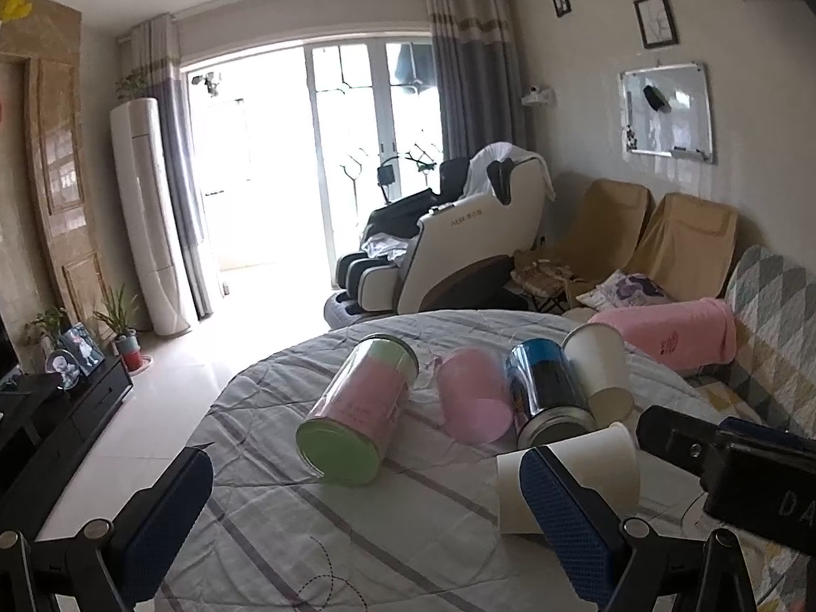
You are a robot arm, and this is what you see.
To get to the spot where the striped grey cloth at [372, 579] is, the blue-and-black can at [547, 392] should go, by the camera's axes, 13.5 centimeters left, 10.7 centimeters down and 6.4 centimeters back.
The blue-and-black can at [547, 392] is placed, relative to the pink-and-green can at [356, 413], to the right in this shot.
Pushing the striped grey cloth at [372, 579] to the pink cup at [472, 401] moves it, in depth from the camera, farther
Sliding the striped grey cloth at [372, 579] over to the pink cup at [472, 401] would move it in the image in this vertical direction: up.
